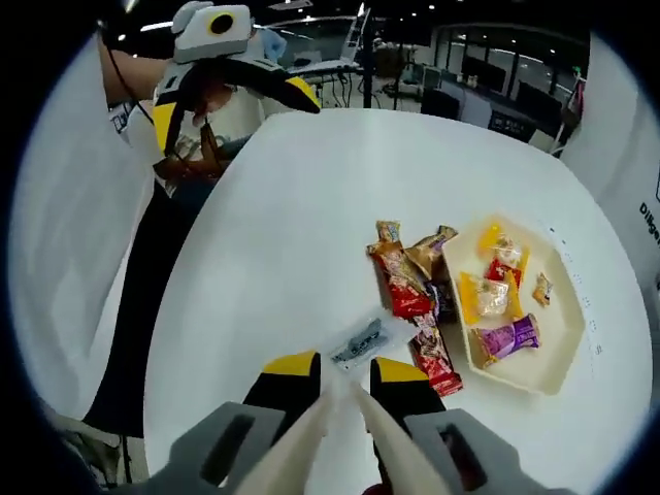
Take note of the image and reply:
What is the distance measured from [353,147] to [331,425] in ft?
1.354

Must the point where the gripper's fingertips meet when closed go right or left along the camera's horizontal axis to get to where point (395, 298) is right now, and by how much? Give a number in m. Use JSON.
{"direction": "right", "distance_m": 0.032}

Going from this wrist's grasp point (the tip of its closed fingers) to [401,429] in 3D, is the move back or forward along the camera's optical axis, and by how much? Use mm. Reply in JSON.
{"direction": "back", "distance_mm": 78}

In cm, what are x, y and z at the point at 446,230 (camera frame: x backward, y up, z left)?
(-23.1, 3.0, -11.9)

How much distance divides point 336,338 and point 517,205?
37.0cm

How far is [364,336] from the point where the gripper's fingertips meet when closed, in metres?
0.046

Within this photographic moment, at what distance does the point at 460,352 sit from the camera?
0.534 feet

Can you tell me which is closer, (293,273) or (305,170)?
(293,273)

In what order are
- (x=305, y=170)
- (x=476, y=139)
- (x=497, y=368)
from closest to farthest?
(x=497, y=368)
(x=305, y=170)
(x=476, y=139)

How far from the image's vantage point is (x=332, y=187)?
0.297 metres

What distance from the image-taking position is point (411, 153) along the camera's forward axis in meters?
0.364

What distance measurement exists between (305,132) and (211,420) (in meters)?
0.506

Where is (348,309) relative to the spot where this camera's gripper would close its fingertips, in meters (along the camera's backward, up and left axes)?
(-0.066, 0.007, 0.007)

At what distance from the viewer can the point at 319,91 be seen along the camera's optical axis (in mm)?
2581

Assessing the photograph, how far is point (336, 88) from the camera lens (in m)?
2.748

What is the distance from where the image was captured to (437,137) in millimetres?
424

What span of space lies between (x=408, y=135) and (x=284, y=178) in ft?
0.985

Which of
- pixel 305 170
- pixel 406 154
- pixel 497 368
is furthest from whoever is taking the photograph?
pixel 406 154

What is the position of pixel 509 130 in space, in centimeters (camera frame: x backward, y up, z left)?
(-138.9, 123.8, -163.5)

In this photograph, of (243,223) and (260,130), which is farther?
(260,130)

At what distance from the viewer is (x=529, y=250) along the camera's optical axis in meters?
0.211

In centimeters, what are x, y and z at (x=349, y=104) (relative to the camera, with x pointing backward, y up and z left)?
(-266.7, 225.8, -8.5)

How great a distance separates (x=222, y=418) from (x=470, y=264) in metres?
0.246

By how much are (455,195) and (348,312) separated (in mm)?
241

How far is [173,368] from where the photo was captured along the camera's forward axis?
14.9cm

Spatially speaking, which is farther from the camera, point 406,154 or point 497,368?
point 406,154

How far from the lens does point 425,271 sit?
0.203 m
